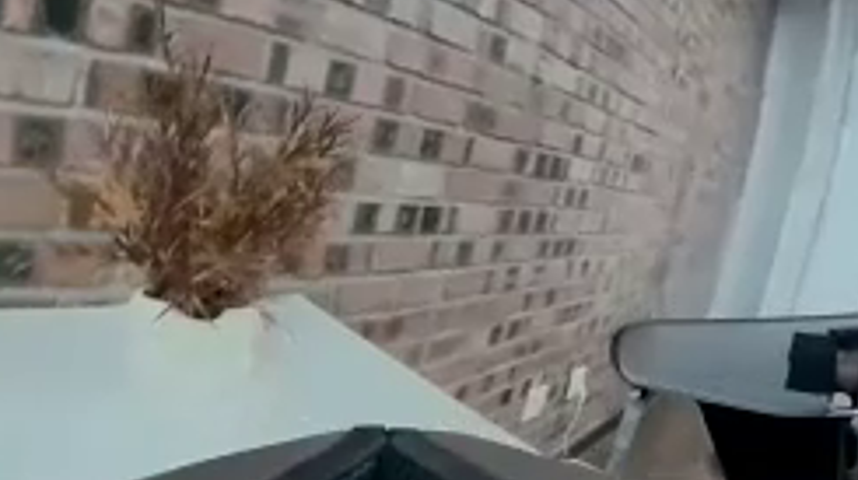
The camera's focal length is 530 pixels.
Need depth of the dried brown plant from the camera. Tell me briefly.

Looks like 332 millimeters.

